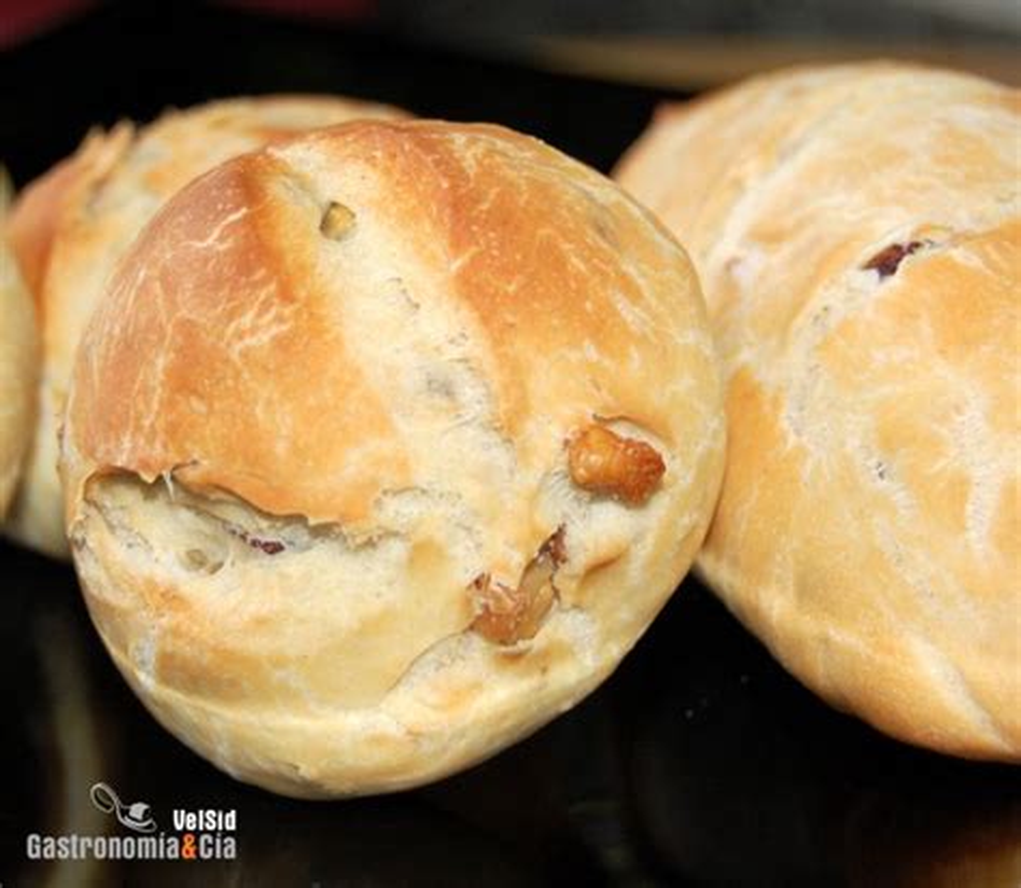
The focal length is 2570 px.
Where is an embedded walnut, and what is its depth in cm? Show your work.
Pixel: (522, 600)
Opposite edges: (483, 636), (563, 529)
Apparent span = √((563 − 483)² + (636 − 529)²) = 134 px
Physical span ≈ 1.5 cm
Depth = focal length × physical span / apparent span = 2570 × 1.5 / 134 = 28.8 cm
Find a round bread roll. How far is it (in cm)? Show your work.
Pixel: (386, 453)
Opposite edges: (166, 725), (606, 182)
Apparent span = √((606 − 166)² + (725 − 182)²) = 699 px
Physical span ≈ 8.0 cm
Depth = focal length × physical span / apparent span = 2570 × 8.0 / 699 = 29.4 cm
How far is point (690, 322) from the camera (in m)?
0.309
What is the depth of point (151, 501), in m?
0.300
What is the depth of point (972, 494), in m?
0.297
